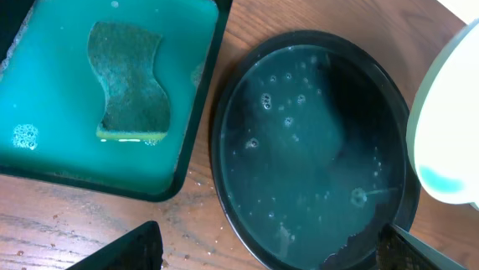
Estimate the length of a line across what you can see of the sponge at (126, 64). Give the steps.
Physical size ≈ 12.1 cm
Opposite edges: (122, 23), (135, 138)
Size in pixels = √((135 − 122)² + (138 − 23)²) = 116 px
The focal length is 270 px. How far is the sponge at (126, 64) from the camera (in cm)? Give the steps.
Distance from the camera = focal length × physical size ÷ size in pixels = 270 × 12.1 ÷ 116 = 28.2 cm
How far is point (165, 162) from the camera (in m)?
0.293
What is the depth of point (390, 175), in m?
0.446
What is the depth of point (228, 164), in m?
0.328
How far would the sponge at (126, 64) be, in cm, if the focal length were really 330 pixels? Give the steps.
Distance from the camera = focal length × physical size ÷ size in pixels = 330 × 12.1 ÷ 116 = 34.4 cm
